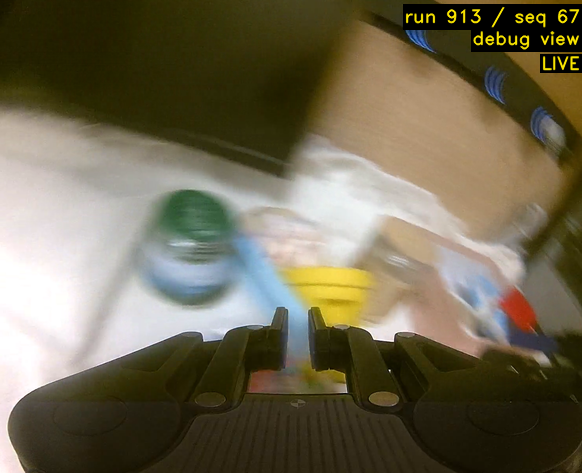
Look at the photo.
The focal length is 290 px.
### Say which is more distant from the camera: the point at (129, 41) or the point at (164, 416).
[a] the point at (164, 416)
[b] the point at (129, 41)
b

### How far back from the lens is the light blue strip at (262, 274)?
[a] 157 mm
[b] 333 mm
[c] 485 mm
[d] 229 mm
d

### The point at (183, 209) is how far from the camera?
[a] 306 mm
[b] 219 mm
b

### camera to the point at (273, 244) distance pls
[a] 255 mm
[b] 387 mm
a

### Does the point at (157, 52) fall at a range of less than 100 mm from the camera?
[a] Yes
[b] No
b

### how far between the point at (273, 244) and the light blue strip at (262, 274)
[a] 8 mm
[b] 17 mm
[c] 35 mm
c

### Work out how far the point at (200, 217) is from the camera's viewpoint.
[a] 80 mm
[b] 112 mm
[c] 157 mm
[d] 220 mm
d

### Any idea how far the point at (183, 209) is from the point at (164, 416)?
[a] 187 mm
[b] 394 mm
a

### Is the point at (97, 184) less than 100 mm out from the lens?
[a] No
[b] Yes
a

